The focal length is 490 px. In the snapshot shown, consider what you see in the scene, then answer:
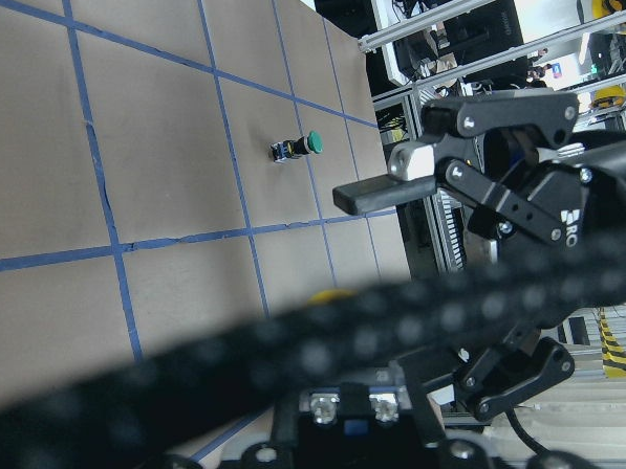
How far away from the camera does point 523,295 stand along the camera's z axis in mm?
181

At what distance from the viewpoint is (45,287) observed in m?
0.422

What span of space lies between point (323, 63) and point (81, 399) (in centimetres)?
105.2

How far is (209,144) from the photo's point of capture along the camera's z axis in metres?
0.664

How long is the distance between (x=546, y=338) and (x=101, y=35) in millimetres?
529

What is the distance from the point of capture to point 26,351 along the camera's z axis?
39.7 cm

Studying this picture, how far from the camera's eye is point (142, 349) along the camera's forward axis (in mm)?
500

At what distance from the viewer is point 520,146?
205 mm

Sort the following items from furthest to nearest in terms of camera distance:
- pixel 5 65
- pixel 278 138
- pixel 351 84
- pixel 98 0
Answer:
1. pixel 351 84
2. pixel 278 138
3. pixel 98 0
4. pixel 5 65

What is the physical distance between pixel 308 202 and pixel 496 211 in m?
0.702

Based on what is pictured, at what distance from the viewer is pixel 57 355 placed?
0.419 m

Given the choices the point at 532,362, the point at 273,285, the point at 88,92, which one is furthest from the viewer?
the point at 273,285

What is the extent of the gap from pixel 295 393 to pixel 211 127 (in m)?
0.590

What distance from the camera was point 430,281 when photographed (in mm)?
170

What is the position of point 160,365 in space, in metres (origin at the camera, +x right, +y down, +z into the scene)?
(-0.040, 0.035, 0.128)

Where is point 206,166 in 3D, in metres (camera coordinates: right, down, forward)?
(-0.143, -0.091, 0.650)

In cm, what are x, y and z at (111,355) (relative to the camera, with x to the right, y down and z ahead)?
(-19.4, 11.7, 46.7)

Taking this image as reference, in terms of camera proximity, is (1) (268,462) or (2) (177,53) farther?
(2) (177,53)

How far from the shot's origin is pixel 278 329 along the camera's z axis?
0.470 feet

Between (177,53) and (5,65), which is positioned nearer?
(5,65)

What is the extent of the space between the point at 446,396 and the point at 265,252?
0.527 meters

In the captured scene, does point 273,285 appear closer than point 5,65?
No

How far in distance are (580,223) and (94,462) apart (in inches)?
8.09
